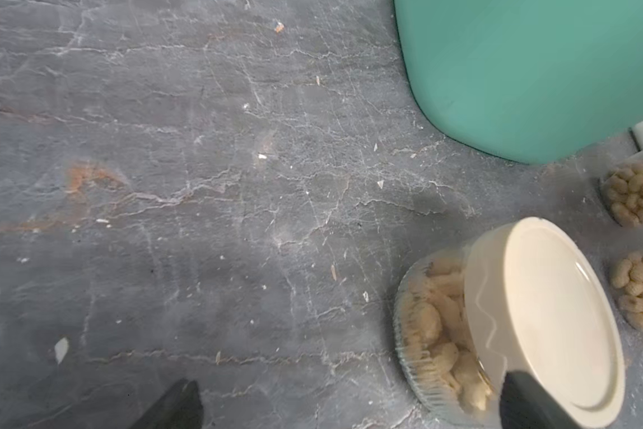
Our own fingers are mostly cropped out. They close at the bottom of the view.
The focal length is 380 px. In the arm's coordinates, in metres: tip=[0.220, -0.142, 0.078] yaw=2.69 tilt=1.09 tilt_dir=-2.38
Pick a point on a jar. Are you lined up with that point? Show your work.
Jar: pixel (499, 305)
Spot straight below the gripper: (249, 407)
Error right in the image ≈ 0.067 m
Error up in the image ≈ 0.030 m
Image right, in the arm's axes = (cos(yaw), sin(yaw)) = (cos(2.69), sin(2.69)) = (-0.900, 0.436)
Image up, in the arm's axes = (-sin(yaw), cos(yaw)) = (-0.436, -0.900)
Move = error right × image right + error up × image up = 0.067 × (-0.900, 0.436) + 0.030 × (-0.436, -0.900) = (-0.073, 0.002) m
New position = tip + move = (0.220, -0.142) + (-0.073, 0.002) = (0.147, -0.140) m
Length of the move = √((-0.073)² + 0.002²) = 0.073 m
Lined up (within 0.02 m)? 0.073 ≥ 0.02, so no
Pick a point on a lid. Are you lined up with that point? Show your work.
Lid: pixel (540, 315)
Spot straight below the gripper: (249, 407)
Error right in the image ≈ 0.086 m
Error up in the image ≈ 0.028 m
Image right, in the arm's axes = (cos(yaw), sin(yaw)) = (cos(2.69), sin(2.69)) = (-0.900, 0.436)
Image up, in the arm's axes = (-sin(yaw), cos(yaw)) = (-0.436, -0.900)
Move = error right × image right + error up × image up = 0.086 × (-0.900, 0.436) + 0.028 × (-0.436, -0.900) = (-0.090, 0.012) m
New position = tip + move = (0.220, -0.142) + (-0.090, 0.012) = (0.130, -0.130) m
Length of the move = √((-0.090)² + 0.012²) = 0.091 m
Lined up (within 0.02 m)? 0.091 ≥ 0.02, so no
